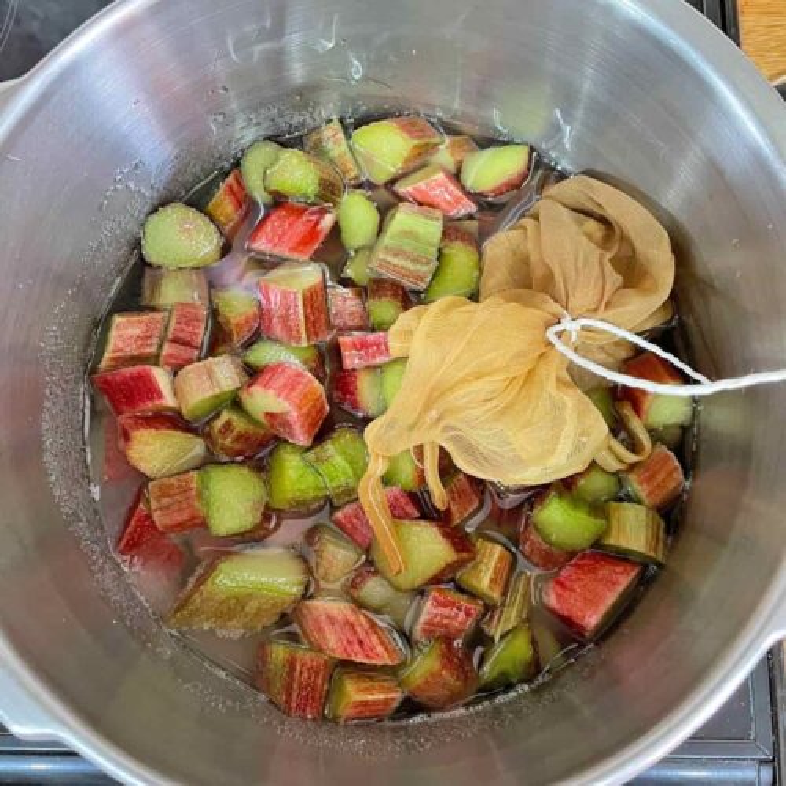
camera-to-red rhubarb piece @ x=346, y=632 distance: 522 millimetres
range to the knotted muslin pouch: 491 millimetres
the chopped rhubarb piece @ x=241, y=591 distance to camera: 523 millimetres
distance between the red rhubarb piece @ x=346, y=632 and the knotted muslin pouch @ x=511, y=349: 119 millimetres
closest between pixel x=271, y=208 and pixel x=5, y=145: pixel x=5, y=145
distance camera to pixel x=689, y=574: 506 millimetres
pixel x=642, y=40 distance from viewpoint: 491 millimetres
